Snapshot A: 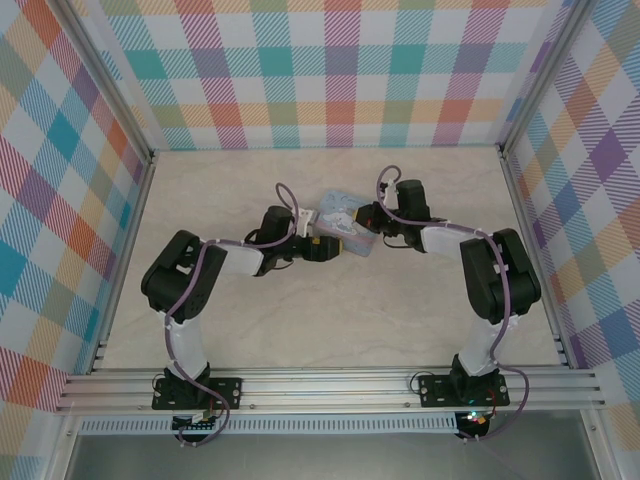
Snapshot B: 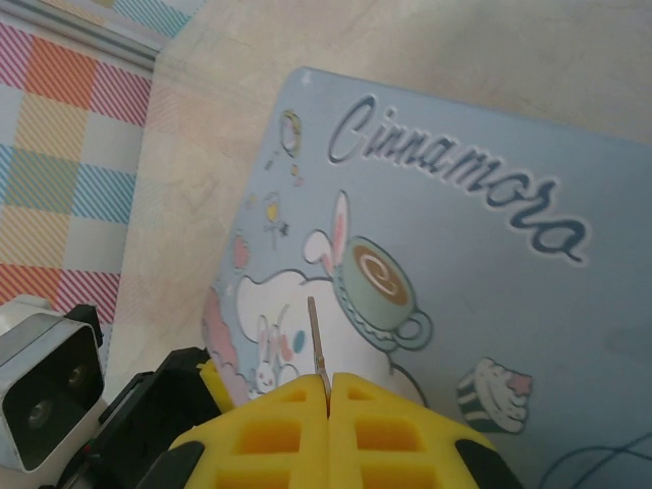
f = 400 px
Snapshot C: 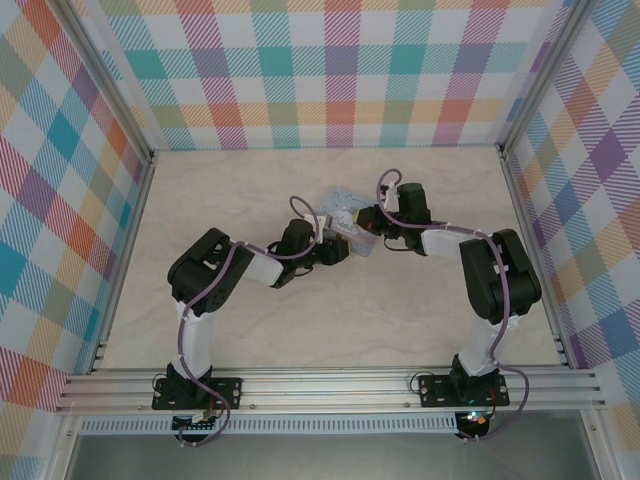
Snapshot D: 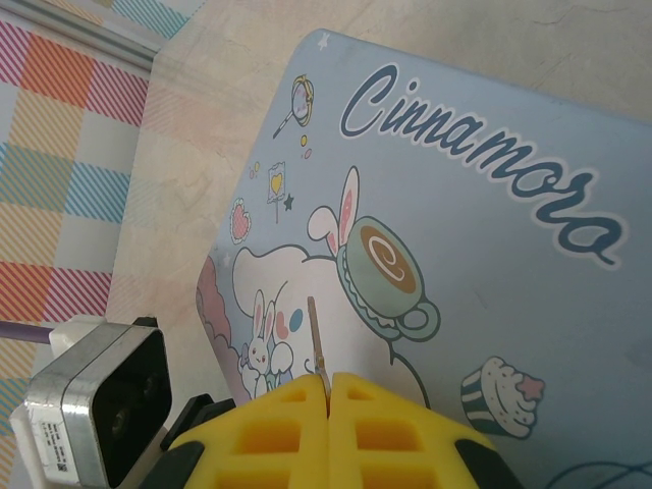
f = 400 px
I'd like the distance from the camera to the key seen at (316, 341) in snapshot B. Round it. 0.12 m.
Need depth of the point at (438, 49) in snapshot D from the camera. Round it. 0.20 m.
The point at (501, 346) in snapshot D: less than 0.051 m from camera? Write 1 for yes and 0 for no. 0
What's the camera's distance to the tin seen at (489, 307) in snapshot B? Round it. 0.08 m.
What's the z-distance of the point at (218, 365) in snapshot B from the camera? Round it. 0.17 m.
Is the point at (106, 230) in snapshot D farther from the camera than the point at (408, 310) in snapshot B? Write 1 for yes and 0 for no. 1
